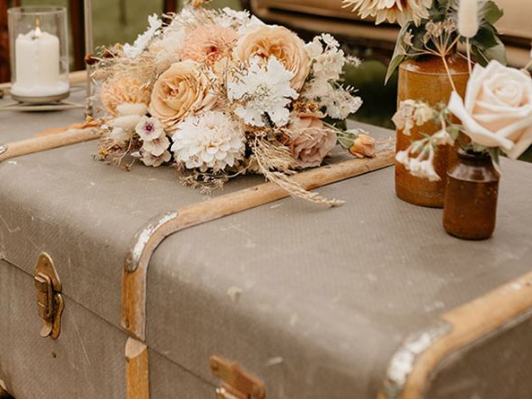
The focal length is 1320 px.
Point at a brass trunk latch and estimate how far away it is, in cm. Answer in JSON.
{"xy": [48, 296], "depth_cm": 144.6}
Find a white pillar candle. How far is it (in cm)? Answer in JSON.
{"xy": [38, 65], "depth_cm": 177.7}
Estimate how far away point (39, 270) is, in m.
1.451
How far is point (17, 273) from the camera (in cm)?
151.4
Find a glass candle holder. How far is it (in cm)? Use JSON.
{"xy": [38, 54], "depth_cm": 177.4}
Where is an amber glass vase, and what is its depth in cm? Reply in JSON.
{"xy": [430, 92], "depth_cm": 140.8}
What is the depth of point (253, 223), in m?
1.370
